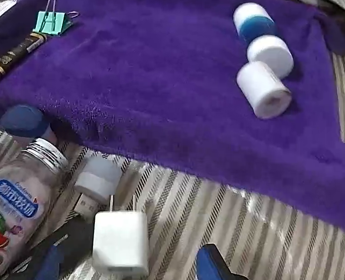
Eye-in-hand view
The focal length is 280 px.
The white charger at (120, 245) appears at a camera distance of 4.8 inches.
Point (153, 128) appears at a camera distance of 5.9 inches.
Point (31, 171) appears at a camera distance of 5.6 inches.
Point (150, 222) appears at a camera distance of 6.1 inches.
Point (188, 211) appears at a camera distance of 6.3 inches.
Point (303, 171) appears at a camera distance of 5.3 inches.
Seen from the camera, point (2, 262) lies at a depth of 4.6 inches.
